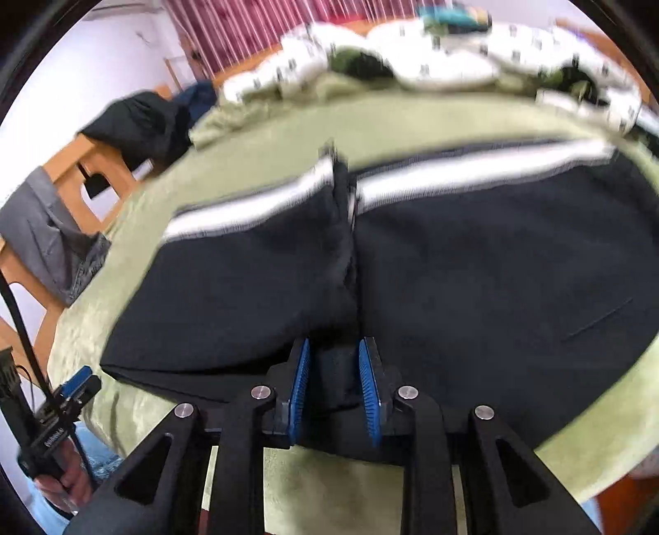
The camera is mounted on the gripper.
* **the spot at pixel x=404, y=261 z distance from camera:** 18.0 centimetres
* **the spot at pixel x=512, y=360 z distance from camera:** 11.2 centimetres
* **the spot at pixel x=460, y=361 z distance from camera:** 12.5 centimetres
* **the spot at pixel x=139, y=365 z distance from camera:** 18.2 centimetres
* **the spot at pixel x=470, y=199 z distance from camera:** 19.1 centimetres
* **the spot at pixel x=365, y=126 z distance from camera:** 40.3 centimetres
